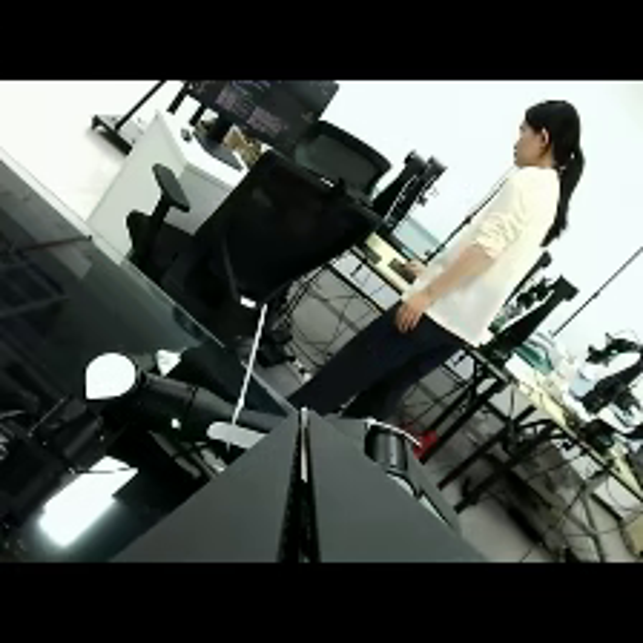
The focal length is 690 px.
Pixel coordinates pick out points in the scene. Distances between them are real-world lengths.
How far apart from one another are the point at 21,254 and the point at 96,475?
433 millimetres

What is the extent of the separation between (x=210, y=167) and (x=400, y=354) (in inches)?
35.04

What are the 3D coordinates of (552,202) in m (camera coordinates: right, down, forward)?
(0.677, -0.349, 1.846)

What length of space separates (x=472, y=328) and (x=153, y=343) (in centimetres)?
108.2

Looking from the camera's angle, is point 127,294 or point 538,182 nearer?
point 127,294

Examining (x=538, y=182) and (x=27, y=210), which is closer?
(x=27, y=210)

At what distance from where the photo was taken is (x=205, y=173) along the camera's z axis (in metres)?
2.231

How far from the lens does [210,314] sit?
2020 mm

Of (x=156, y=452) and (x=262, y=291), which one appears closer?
(x=156, y=452)

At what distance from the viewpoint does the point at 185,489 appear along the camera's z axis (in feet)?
3.011

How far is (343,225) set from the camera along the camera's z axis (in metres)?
1.956

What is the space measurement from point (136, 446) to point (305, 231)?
1.135 meters

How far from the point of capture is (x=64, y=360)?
953 mm

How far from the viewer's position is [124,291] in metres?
1.204

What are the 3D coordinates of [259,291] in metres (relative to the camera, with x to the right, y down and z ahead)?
(-0.122, -0.125, 2.099)

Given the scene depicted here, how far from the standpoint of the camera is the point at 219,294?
201.0 cm

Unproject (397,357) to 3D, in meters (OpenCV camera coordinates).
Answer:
(0.286, 0.073, 2.022)

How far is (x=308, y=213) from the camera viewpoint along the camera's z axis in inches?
74.44

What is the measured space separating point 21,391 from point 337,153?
1240 mm

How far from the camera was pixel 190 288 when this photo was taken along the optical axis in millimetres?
1978

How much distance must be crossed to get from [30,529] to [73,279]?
0.513m
